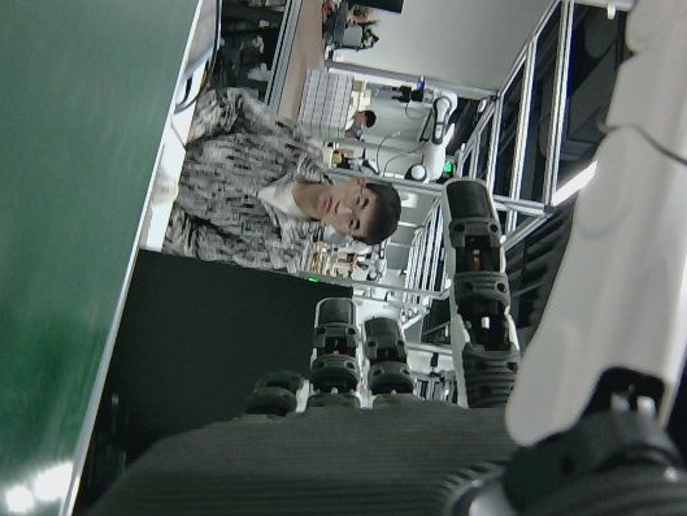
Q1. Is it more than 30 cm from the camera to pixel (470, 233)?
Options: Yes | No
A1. No

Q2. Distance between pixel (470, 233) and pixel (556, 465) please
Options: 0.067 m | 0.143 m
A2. 0.143 m

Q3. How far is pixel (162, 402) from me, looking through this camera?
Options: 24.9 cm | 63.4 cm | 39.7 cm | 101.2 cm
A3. 63.4 cm

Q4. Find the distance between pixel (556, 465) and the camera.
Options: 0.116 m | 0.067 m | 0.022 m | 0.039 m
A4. 0.067 m

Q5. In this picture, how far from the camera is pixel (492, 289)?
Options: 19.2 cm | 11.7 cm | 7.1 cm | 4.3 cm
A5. 19.2 cm

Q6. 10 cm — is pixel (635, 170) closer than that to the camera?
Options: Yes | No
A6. Yes

